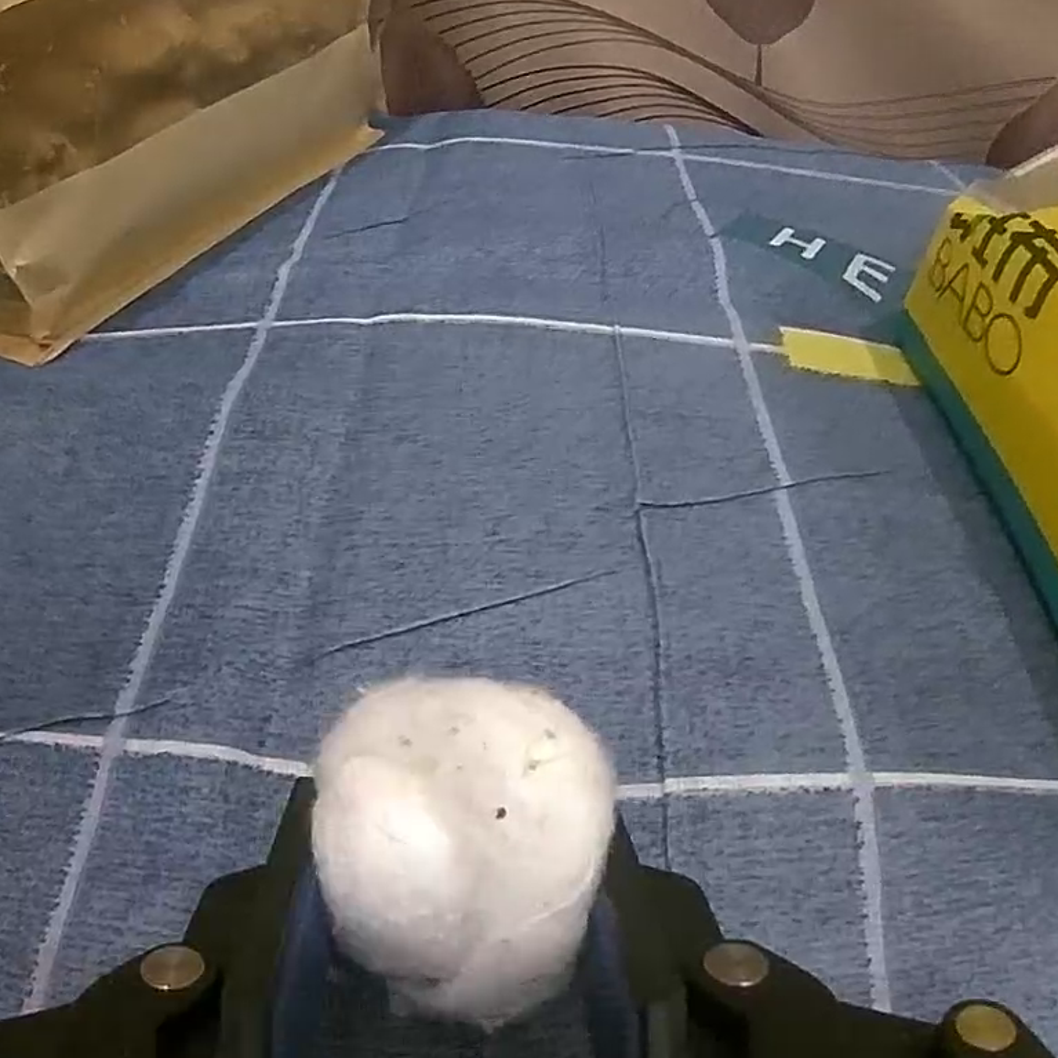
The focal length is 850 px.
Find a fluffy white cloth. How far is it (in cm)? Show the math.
Position in the image: (464, 800)
Edges: (313, 813), (598, 878)
Size in the image = sqrt((598 - 313)^2 + (878 - 813)^2) = 292 px
Real size: about 3.3 cm
Distance from the camera = focal length * real size / size in the image = 850 * 3.3 / 292 = 9.6 cm
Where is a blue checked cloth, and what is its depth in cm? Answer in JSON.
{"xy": [479, 408], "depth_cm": 18.5}
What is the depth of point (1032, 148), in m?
0.275
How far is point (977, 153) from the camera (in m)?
0.289
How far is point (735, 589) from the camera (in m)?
0.152
